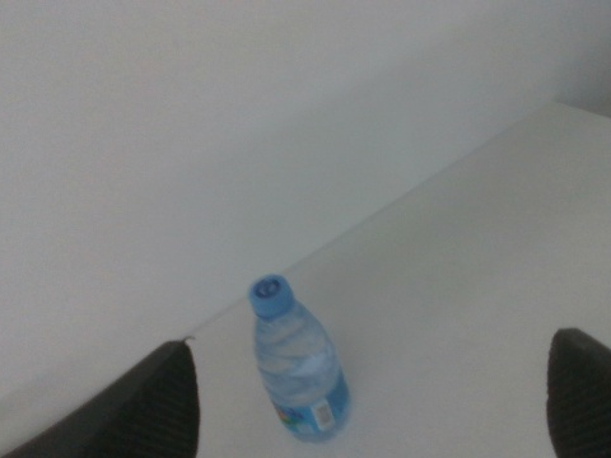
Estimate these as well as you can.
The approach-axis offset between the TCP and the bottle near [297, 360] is 27.0 cm.
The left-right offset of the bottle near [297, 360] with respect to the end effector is 4.8 cm to the left.
